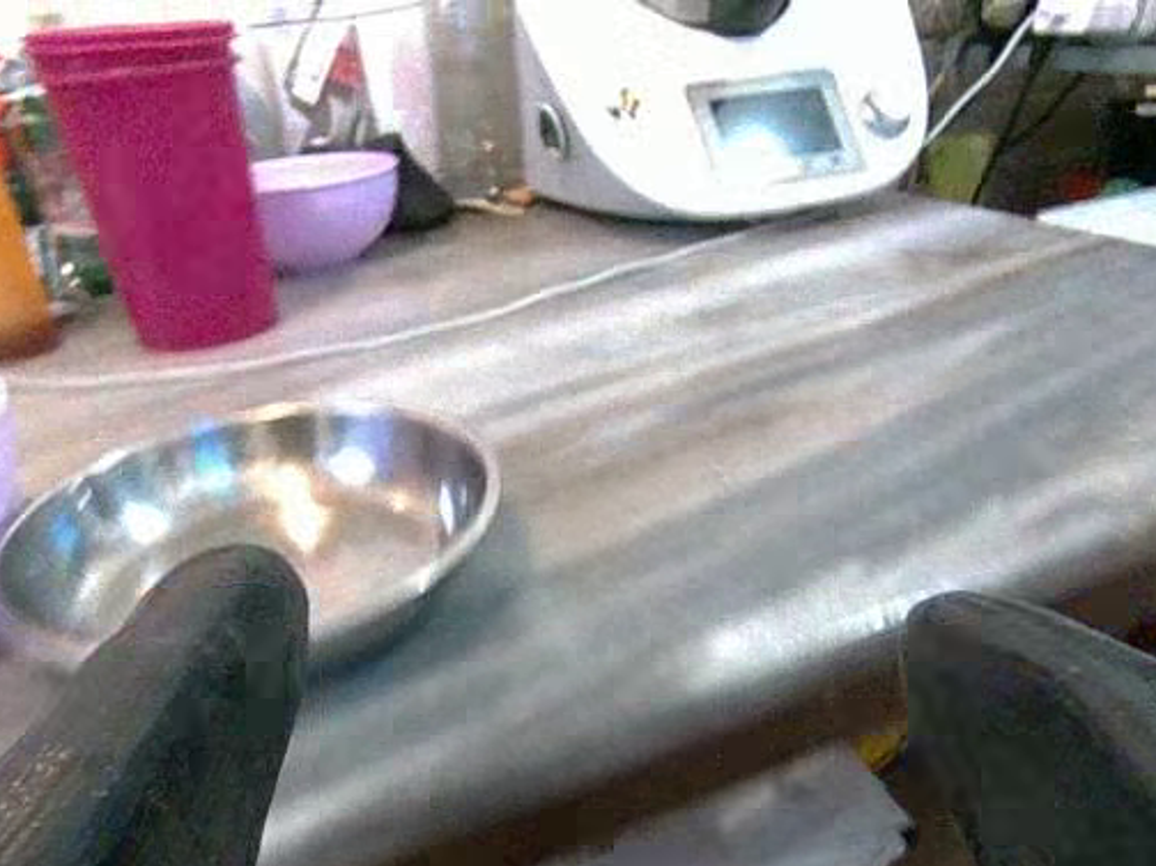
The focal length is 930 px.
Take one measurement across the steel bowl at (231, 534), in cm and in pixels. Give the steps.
Real size: about 15.0 cm
Endpoints: (2, 536), (483, 532)
Size in pixels = sqrt((483 - 2)^2 + (536 - 532)^2) = 481 px
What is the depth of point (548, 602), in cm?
28.8
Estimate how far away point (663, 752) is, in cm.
25.1
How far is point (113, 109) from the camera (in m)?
0.461
